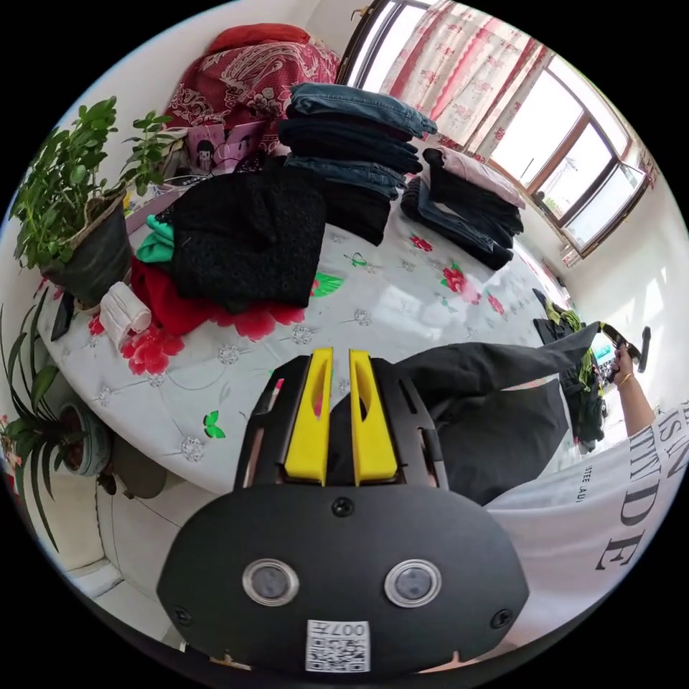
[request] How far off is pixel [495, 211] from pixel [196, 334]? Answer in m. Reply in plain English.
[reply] Taking depth into account, pixel [196, 334] and pixel [495, 211] are 0.933 m apart.
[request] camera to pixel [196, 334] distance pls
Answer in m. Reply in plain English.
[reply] From the viewpoint of this photo, pixel [196, 334] is 0.285 m away.
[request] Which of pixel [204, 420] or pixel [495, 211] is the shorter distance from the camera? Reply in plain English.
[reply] When pixel [204, 420] and pixel [495, 211] are compared by distance to the camera, the closer is pixel [204, 420].
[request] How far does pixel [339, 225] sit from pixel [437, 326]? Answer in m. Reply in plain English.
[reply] Pixel [339, 225] lies at a distance from pixel [437, 326] of about 0.387 m.
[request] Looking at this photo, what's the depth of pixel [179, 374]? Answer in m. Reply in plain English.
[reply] The range from the camera to pixel [179, 374] is 0.249 m.
